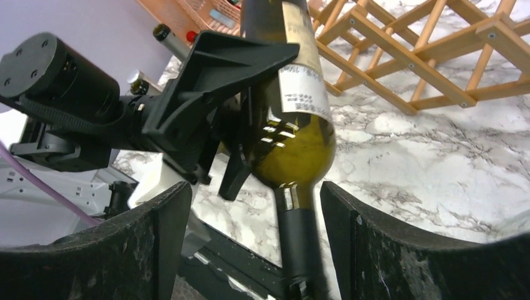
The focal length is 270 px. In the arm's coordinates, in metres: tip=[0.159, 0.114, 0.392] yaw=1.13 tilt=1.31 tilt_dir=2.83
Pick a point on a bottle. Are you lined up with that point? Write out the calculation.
Bottle: at (287, 144)
Going straight down, the gripper lands at: (284, 201)
Offset right in the picture ≈ 0.008 m
Offset up in the picture ≈ 0.037 m
Picture right, in the arm's axes = (cos(yaw), sin(yaw)) = (cos(1.13), sin(1.13)) = (0.427, 0.904)
Picture up, in the arm's axes = (-sin(yaw), cos(yaw)) = (-0.904, 0.427)
Move = offset right × picture right + offset up × picture up = 0.008 × (0.427, 0.904) + 0.037 × (-0.904, 0.427) = (-0.030, 0.023) m
Target = tip + move = (0.159, 0.114) + (-0.030, 0.023) = (0.129, 0.137) m
Length of the move = √((-0.030)² + 0.023²) = 0.038 m
Lined up (within 0.02 m)? 0.038 ≥ 0.02, so no
